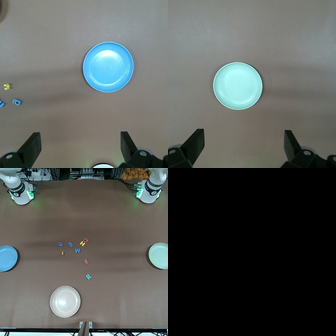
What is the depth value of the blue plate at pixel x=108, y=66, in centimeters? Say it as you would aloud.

fifty-four centimetres

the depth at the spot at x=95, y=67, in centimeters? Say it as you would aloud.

fifty-four centimetres

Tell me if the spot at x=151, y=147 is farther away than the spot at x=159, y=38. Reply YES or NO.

YES

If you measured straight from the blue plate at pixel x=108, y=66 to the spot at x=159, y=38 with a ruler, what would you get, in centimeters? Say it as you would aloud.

twenty-two centimetres

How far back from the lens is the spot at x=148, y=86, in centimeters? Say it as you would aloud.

fifty-six centimetres

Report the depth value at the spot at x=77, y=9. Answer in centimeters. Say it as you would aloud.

fifty centimetres

